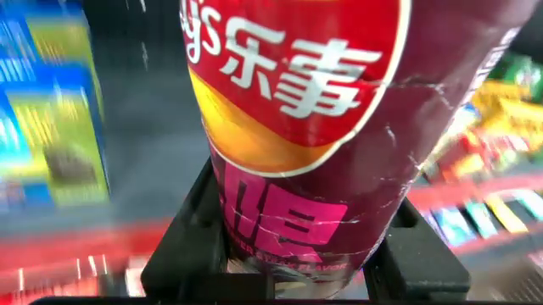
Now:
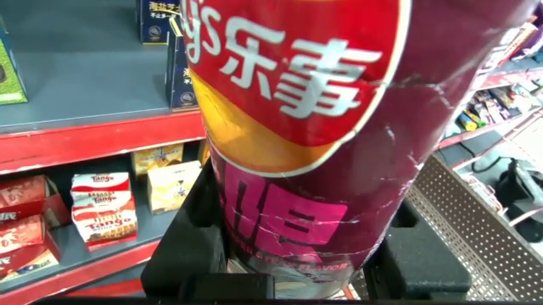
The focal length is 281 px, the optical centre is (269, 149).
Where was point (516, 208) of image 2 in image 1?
out of view
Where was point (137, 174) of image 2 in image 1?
hidden
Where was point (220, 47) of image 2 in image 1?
on the gripper
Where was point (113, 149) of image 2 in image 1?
hidden
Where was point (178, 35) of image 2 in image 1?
hidden
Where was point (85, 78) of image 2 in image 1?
[161, 168]
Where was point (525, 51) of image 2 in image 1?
out of view
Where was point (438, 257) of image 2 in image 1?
on the gripper
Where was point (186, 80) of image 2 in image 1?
hidden
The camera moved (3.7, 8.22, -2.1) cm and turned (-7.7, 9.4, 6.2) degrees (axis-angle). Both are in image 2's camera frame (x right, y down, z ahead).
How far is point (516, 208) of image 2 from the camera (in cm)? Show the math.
In image 1: out of view, so can't triangulate
Depth by eye: about 147.3 cm
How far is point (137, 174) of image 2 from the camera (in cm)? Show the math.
In image 1: hidden, so can't triangulate
Depth by eye: about 64.6 cm
